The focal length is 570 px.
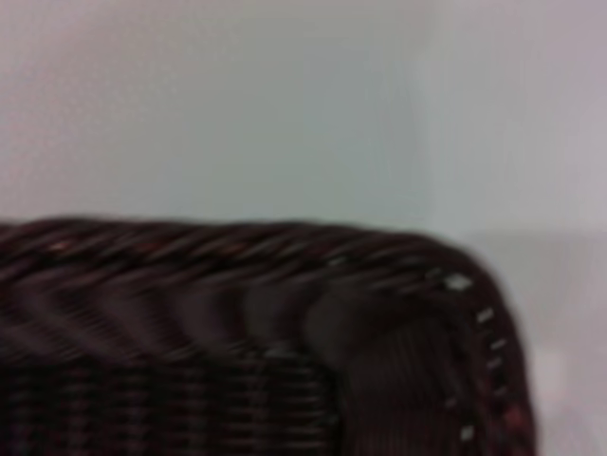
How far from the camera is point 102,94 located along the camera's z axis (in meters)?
0.269

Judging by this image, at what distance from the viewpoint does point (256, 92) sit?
275 mm

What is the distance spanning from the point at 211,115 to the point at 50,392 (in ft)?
0.457

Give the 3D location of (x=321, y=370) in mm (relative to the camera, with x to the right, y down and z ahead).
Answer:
(5, 62, 250)

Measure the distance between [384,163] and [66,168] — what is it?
145 millimetres

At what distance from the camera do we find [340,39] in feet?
0.932

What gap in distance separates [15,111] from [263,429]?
180 mm

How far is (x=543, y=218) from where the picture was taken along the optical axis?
0.274 metres

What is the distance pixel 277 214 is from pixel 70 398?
11.6 cm

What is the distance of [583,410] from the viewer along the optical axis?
257 mm

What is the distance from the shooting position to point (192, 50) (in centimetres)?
27.7

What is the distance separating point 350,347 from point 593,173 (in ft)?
0.498

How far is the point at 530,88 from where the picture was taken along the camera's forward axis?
28.8cm

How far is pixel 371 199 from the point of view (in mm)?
268

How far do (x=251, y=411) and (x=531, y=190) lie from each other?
0.165 m

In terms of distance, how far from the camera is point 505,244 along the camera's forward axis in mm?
269

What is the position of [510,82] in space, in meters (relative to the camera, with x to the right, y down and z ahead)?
(0.100, -0.073, 0.288)

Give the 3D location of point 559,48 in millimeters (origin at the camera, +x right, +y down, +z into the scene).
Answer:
(127, -92, 295)
